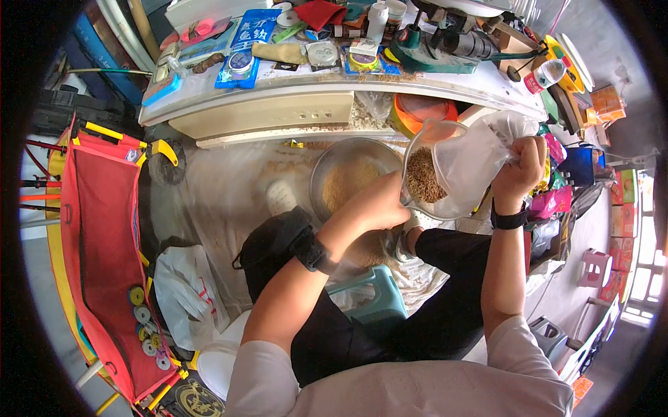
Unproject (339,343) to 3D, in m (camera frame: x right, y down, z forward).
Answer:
(-0.012, 0.283, 0.365)

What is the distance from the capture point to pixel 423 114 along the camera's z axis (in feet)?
2.066

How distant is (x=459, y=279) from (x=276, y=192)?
25.26 inches

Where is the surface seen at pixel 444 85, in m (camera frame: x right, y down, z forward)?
(0.232, -0.279, 0.404)

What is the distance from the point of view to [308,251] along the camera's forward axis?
0.839 ft

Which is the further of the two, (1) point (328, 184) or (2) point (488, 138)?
(1) point (328, 184)

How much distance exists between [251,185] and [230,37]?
0.566 metres

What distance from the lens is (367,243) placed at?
0.787 metres

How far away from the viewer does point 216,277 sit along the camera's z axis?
2.419ft

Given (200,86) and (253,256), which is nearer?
(253,256)

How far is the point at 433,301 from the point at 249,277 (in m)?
0.386

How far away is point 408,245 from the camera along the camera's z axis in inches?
28.58

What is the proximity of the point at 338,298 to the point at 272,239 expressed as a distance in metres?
0.613

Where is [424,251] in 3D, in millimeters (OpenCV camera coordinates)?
(244, 145, 616)

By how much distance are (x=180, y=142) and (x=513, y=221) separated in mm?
1145

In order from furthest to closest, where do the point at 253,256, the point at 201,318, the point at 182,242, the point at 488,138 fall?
the point at 182,242
the point at 201,318
the point at 253,256
the point at 488,138

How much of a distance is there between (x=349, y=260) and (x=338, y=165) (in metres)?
0.356

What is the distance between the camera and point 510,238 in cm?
24.4

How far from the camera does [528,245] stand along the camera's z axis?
65.8 centimetres

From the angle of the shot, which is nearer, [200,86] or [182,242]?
[200,86]

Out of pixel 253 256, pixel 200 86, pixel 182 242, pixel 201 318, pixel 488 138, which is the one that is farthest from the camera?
pixel 182 242

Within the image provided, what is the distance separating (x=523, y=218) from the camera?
0.765 feet

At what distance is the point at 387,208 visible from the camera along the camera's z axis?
274mm
